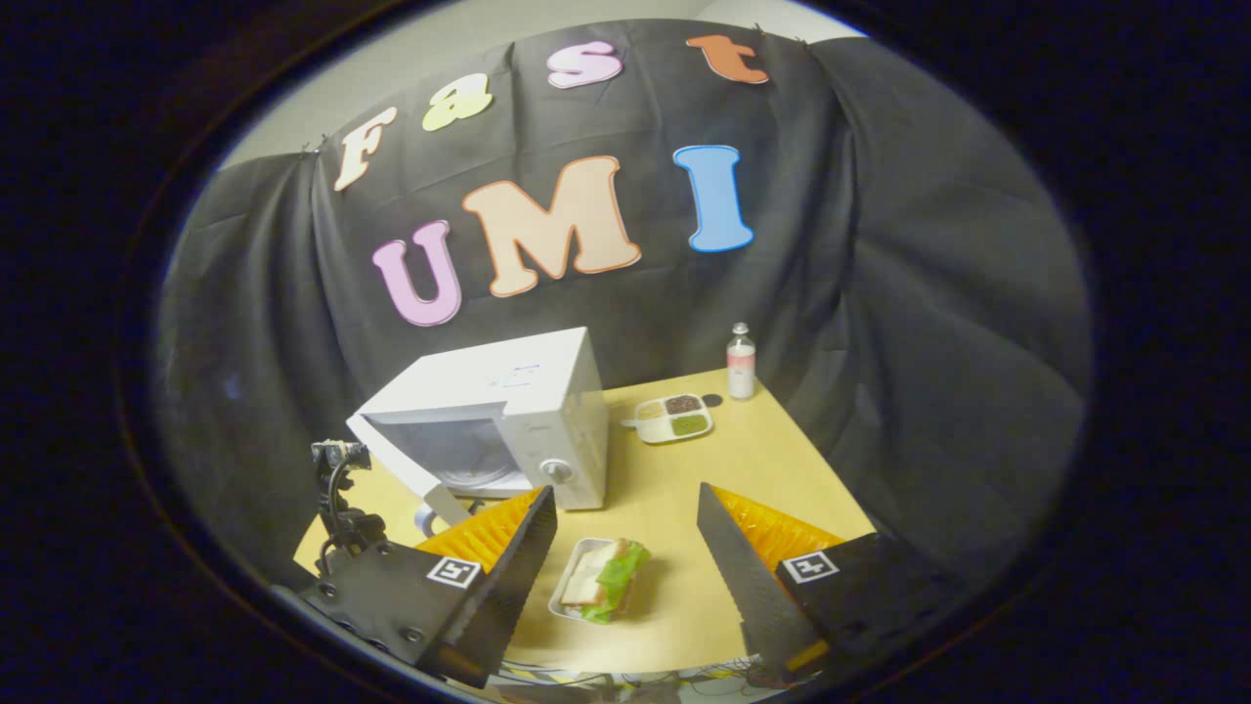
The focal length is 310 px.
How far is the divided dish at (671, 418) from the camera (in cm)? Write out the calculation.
Real size: about 16.8 cm
Edges: (631, 426), (708, 411)
Size in pixels = sqrt((708 - 631)^2 + (426 - 411)^2) = 78 px
Distance = focal length * real size / size in pixels = 310 * 16.8 / 78 = 66.8 cm
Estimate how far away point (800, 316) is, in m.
0.750
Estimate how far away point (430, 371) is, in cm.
52.5
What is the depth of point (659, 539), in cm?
39.1
